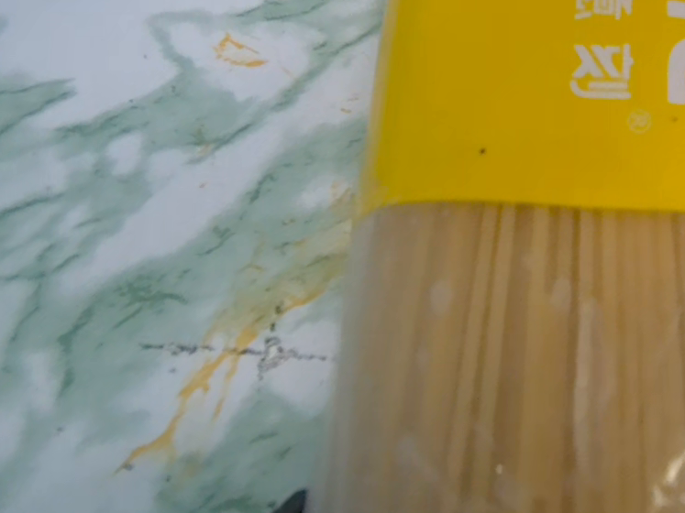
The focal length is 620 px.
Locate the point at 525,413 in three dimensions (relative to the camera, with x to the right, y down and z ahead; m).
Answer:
(0.021, 0.017, 0.072)

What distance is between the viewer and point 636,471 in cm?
6.6

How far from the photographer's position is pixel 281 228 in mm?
132

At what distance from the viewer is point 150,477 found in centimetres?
12.7

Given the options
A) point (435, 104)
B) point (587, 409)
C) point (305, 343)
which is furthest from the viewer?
point (305, 343)

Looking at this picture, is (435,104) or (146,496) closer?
(435,104)

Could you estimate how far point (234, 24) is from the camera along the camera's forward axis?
5.91 inches

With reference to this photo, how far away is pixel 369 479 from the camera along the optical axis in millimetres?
81

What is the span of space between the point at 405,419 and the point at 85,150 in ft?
0.327

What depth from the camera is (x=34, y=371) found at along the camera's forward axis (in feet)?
0.460

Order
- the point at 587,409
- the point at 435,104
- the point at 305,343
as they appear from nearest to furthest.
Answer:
the point at 587,409
the point at 435,104
the point at 305,343

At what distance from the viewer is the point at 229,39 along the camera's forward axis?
5.88 inches

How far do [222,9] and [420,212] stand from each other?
0.088 meters

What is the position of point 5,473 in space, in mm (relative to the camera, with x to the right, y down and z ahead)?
(-51, 32, 136)

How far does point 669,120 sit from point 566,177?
0.017 m

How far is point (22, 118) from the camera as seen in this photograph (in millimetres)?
159

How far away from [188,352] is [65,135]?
54 mm

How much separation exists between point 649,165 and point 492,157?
2.2 centimetres

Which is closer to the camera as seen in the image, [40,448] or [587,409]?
[587,409]

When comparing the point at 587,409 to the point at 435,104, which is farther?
the point at 435,104

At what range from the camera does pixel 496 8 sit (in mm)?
91

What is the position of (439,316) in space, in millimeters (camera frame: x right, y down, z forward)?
(12, 7, 81)
